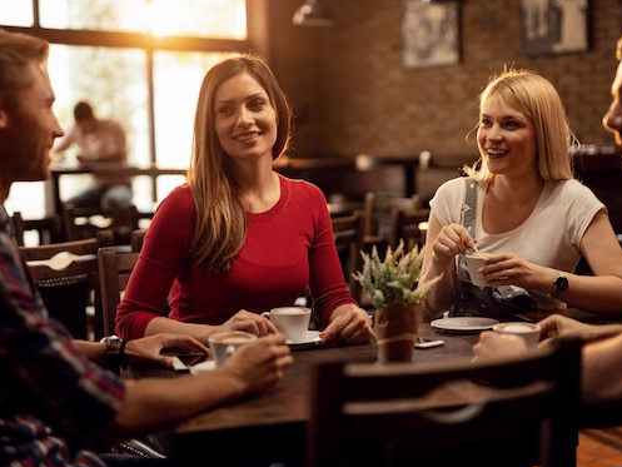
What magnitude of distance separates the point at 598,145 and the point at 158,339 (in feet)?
20.6

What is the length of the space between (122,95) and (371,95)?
9.00 feet

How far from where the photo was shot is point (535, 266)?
2096 mm

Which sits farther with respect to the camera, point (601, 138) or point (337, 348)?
point (601, 138)

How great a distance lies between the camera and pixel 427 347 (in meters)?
1.80

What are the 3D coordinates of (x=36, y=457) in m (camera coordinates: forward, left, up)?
(1.35, 0.42, -0.34)

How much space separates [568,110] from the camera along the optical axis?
7630 millimetres

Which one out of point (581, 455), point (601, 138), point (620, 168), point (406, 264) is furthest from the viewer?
point (601, 138)

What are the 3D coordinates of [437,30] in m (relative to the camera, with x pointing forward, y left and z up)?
(8.88, -1.29, 2.06)

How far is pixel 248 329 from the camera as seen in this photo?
174 centimetres

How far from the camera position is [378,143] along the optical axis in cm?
982

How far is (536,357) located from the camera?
1.18 metres

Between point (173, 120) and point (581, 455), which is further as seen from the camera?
point (173, 120)

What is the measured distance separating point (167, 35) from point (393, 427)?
862cm

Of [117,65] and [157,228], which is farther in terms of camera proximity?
[117,65]

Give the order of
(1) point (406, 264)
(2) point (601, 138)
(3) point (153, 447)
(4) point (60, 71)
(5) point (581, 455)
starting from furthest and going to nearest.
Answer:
1. (4) point (60, 71)
2. (2) point (601, 138)
3. (5) point (581, 455)
4. (3) point (153, 447)
5. (1) point (406, 264)

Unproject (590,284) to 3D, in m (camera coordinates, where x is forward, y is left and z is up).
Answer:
(2.09, -0.67, -0.12)

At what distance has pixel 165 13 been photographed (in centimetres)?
936

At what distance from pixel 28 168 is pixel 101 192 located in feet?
22.9

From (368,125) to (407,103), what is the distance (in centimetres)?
73

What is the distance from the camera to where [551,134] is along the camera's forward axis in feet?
7.90

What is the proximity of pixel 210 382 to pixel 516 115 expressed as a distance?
1365 millimetres

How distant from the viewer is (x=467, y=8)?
8.60 m
